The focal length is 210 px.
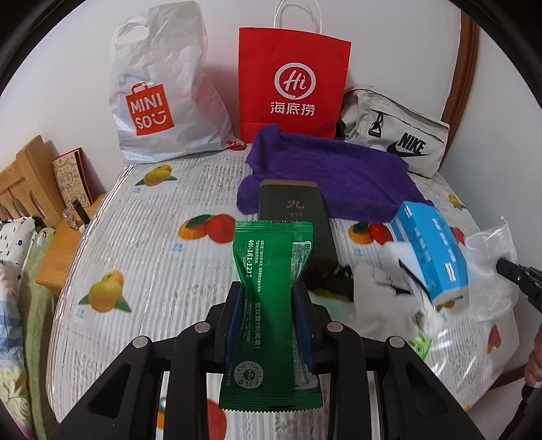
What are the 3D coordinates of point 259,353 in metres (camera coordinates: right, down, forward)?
(-0.004, 0.058, 0.090)

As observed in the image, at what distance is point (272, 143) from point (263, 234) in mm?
330

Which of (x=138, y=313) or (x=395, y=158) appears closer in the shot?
(x=138, y=313)

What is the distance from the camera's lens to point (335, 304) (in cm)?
19.4

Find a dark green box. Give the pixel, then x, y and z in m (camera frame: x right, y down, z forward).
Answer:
(291, 210), at (0.027, -0.027, 0.226)

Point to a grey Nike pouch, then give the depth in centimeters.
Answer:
[396,132], 38.4 centimeters

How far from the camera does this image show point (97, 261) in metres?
0.23

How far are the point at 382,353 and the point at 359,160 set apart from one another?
1.508ft

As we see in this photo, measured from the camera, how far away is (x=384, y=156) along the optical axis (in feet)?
1.37

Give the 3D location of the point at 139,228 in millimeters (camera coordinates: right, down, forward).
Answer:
(-195, -10, 275)

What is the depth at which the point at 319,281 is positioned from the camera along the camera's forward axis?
0.21m

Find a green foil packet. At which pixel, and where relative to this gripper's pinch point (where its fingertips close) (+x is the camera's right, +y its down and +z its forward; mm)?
[268,250], offset (1, -25, 3)

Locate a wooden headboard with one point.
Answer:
(27, 183)

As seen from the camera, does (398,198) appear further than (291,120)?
No

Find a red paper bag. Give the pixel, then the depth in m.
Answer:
(295, 81), 0.337 m

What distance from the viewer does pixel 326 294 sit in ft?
0.67

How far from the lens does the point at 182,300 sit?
0.22m

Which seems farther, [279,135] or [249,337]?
[279,135]

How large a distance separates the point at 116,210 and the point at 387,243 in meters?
0.43

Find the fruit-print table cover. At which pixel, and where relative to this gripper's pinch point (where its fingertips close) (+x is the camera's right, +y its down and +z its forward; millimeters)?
[152, 237], offset (-164, -31, 136)

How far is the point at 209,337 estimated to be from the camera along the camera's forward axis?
72 mm

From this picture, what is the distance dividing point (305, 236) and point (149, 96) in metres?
0.34

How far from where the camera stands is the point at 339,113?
40.0 centimetres
